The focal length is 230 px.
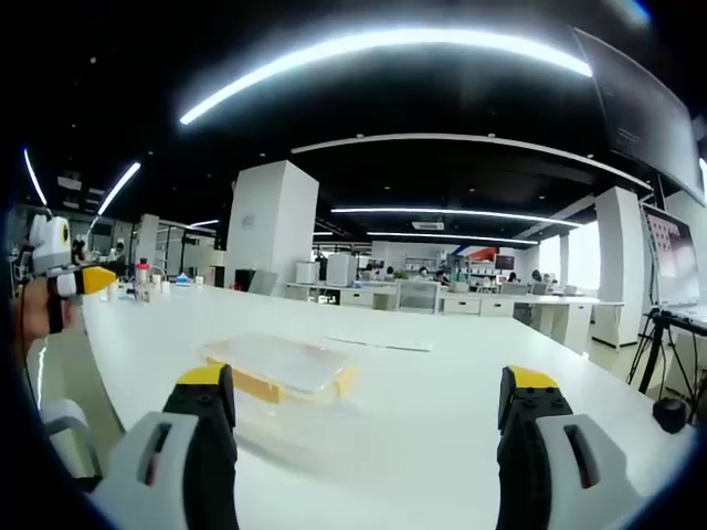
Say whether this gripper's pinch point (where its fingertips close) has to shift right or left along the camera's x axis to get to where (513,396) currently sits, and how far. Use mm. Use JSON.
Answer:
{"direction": "right", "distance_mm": 50}

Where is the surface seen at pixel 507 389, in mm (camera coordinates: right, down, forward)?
(65, 55, 82)

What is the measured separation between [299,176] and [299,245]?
113.9 cm

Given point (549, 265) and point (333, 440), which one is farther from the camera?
point (549, 265)

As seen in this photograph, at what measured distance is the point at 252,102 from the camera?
76.62 inches

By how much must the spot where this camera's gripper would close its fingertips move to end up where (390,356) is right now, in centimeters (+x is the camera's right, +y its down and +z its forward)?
(4.8, 15.4, 41.1)

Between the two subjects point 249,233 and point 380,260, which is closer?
point 249,233

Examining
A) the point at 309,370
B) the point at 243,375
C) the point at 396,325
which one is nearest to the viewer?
the point at 243,375

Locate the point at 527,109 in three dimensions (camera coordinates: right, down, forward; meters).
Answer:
(1.819, -1.806, 1.679)

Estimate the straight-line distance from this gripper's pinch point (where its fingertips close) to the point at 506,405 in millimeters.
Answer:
72

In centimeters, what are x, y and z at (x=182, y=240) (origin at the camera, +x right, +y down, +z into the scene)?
(-572.6, -93.2, 561.6)

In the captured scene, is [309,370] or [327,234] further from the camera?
[327,234]

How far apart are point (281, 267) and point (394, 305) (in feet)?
5.594

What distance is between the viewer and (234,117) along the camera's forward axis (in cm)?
214.5

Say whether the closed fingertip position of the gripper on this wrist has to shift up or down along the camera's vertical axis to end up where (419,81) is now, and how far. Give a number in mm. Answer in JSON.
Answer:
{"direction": "up", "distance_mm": 1939}

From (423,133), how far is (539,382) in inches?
123.08

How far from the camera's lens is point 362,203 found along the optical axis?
5.239 m

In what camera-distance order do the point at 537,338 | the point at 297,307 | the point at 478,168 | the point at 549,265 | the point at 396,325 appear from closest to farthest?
1. the point at 537,338
2. the point at 396,325
3. the point at 297,307
4. the point at 478,168
5. the point at 549,265

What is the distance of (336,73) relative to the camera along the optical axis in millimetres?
1682

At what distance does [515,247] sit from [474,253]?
4.114ft

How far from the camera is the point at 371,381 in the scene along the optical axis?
0.393 metres

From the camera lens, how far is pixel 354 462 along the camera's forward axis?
0.179m

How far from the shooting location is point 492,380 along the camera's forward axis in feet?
1.224

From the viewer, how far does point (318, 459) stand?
0.177 metres

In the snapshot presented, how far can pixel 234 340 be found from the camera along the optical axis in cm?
30.2

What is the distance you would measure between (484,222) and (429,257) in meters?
1.718

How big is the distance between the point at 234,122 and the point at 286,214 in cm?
159.5
